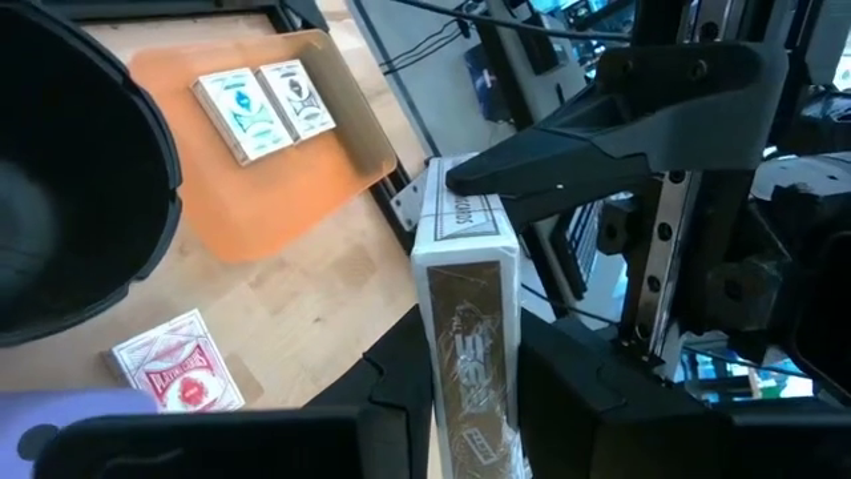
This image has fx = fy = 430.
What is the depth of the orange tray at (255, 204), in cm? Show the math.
Actual size: about 20.8 cm
Edges: (235, 40), (306, 229)
Apparent size = sqrt((306 - 235)^2 + (229 - 40)^2) = 202 px
Depth = focal length * actual size / apparent size = 430 * 20.8 / 202 = 44.3 cm
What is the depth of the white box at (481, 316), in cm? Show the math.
Actual size: about 1.9 cm
Edges: (423, 318), (518, 316)
Apparent size = sqrt((518 - 423)^2 + (318 - 316)^2) = 95 px
Depth = focal length * actual size / apparent size = 430 * 1.9 / 95 = 8.6 cm
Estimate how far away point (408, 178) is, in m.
0.65
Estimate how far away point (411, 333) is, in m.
0.09
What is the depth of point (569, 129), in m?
0.12
